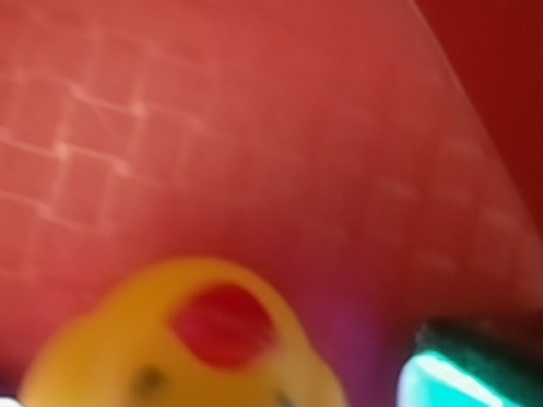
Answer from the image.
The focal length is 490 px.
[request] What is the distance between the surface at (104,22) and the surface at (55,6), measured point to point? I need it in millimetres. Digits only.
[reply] 7
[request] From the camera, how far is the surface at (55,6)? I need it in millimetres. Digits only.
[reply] 67
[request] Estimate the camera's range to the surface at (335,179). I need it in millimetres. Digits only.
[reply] 75
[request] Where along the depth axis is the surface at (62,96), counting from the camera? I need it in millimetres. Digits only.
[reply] 67
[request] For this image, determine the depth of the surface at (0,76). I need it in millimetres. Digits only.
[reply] 65
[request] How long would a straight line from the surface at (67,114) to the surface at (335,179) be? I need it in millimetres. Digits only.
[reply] 40
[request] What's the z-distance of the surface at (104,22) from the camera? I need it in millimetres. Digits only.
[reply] 69
